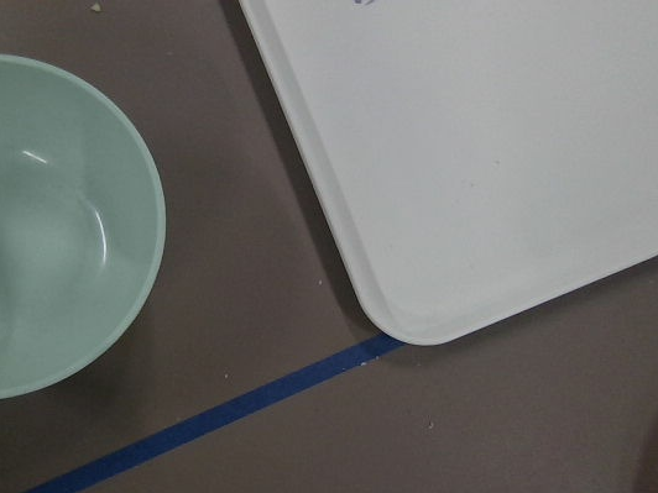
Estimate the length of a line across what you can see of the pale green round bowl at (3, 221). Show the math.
True size ≈ 13.0 cm
Opposite edges: (21, 58), (21, 394)
Size in pixels = 394 - 58 = 336 px
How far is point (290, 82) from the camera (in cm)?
29.0
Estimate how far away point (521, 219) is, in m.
0.30
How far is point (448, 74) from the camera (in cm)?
30.5
